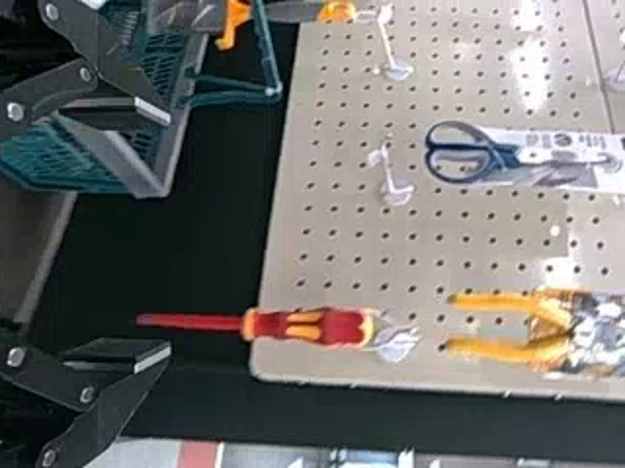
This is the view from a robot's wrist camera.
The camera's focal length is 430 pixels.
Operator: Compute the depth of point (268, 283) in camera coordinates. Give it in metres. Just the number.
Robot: 0.450
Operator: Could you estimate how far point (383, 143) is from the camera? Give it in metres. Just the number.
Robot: 0.499
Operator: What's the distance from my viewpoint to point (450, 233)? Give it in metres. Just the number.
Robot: 0.449
